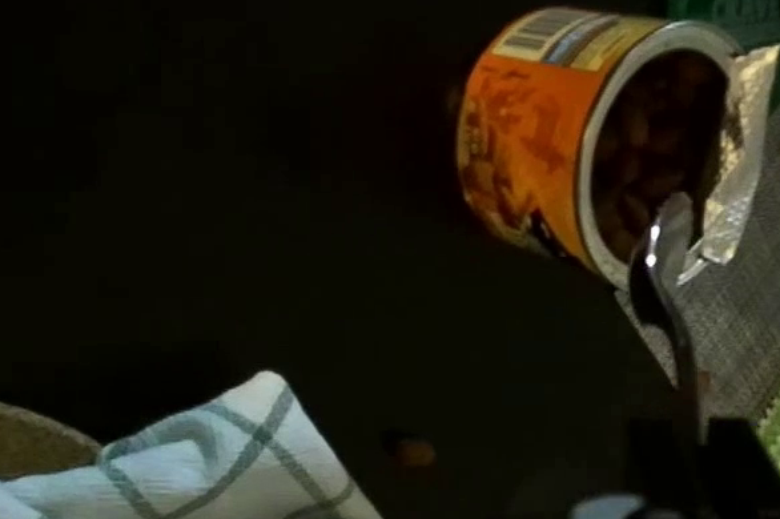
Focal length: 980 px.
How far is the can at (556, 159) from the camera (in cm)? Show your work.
Actual size ≈ 7.9 cm
Opposite edges: (514, 243), (630, 16)
Size in the image = sqrt((630 - 514)^2 + (243 - 16)^2) = 255 px
Distance = focal length * actual size / size in the image = 980 * 7.9 / 255 = 30.4 cm
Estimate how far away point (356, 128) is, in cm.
30.3
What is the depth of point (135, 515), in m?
0.258
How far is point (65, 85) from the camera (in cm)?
24.7
